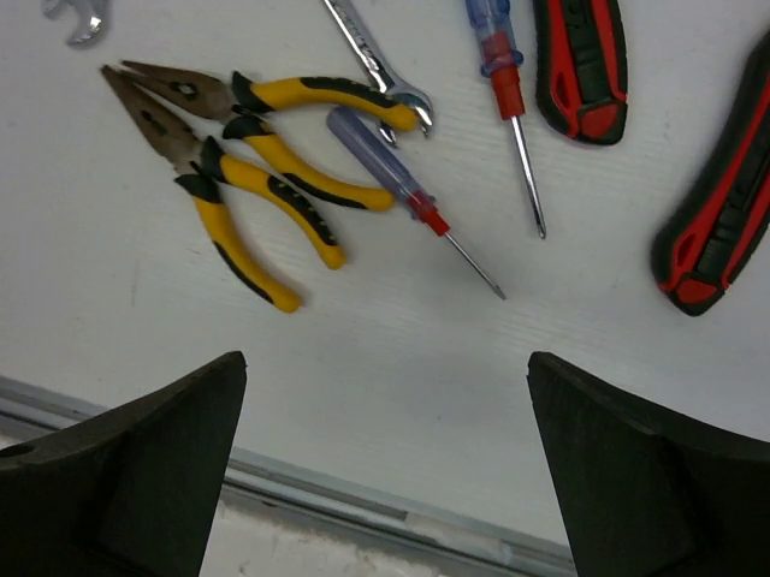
How far are the gripper fingertips from the red-black cutter at <581, 39>?
1: 0.17 metres 2: 0.37 metres
1
For this image, determine the depth of the yellow-black pliers at <201, 95>.
1: 0.24 metres 2: 0.47 metres 3: 0.91 metres
1
Along the approach axis, how far is the blue-and-red screwdriver at <493, 39> ahead of the jaws?
1: 0.15 metres 2: 0.07 metres
1
Am I to the right of the yellow-black pliers at <201, 95>, meaning I should slide left?
1: No 2: Yes
2
